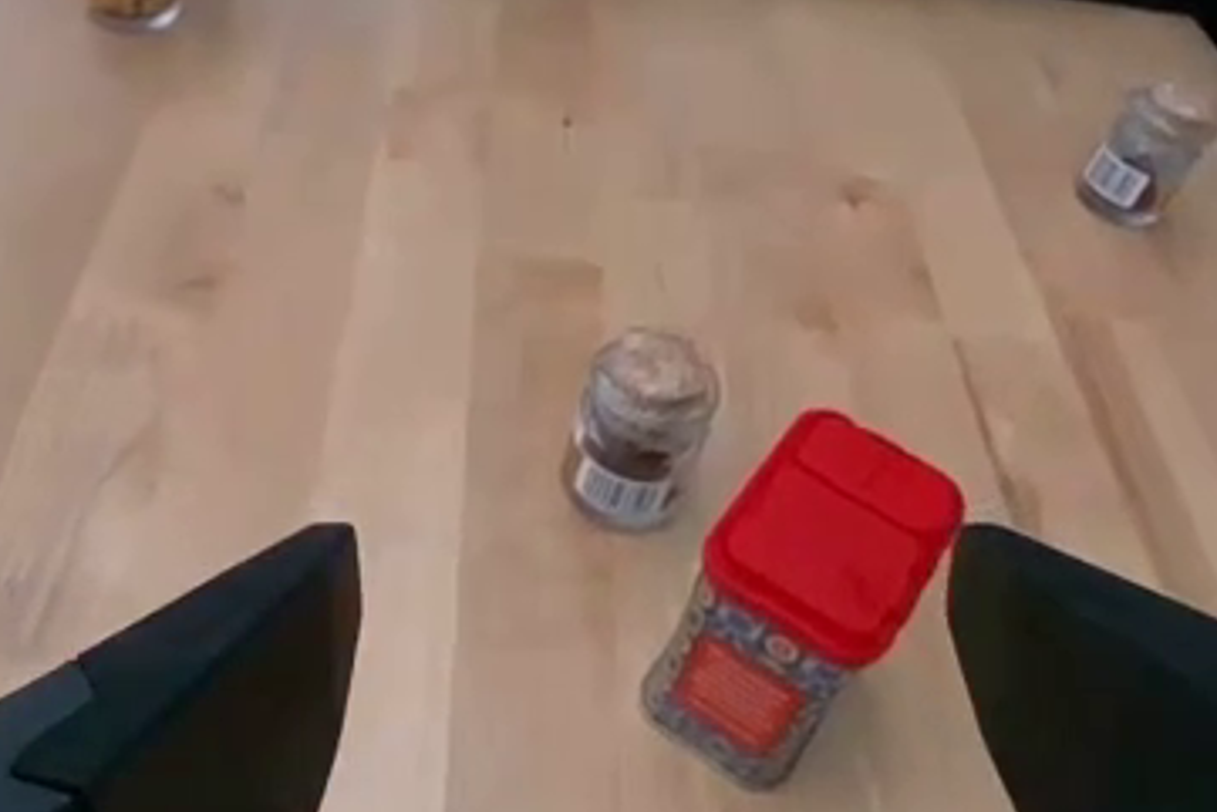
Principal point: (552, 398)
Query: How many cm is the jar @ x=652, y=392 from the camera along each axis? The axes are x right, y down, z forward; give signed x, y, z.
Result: (2.9, -0.2, 31.2)
